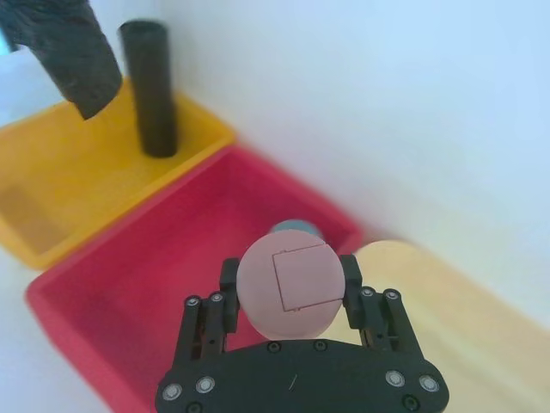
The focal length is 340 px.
Is the point at (334, 227) nearer the camera than the point at (90, 38), or is it the reverse?
The point at (90, 38)

Depth check: is the point at (329, 220) in front of the point at (524, 15) from the camera's point of view? Answer yes or no.
No

Can you tell how far the point at (447, 229) is from the camera?
29.0 centimetres

Looking at this photo, what's the depth of the point at (12, 190)?
37.2 centimetres

the point at (319, 219) further than 82 centimetres from cam
Answer yes or no.
No

